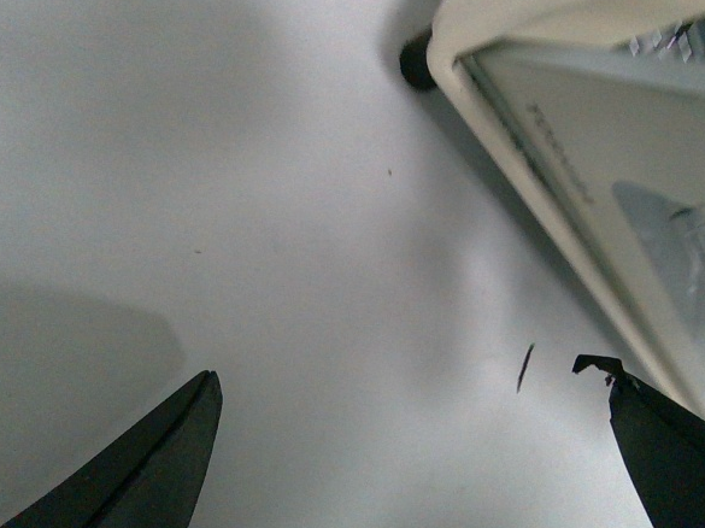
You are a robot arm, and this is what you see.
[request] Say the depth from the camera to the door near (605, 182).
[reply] 13.7 cm
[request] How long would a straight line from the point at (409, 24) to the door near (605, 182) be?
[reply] 7.8 cm
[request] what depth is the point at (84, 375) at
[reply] 9.3 cm
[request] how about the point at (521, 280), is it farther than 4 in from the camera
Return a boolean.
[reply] true
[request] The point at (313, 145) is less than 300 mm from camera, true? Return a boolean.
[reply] true
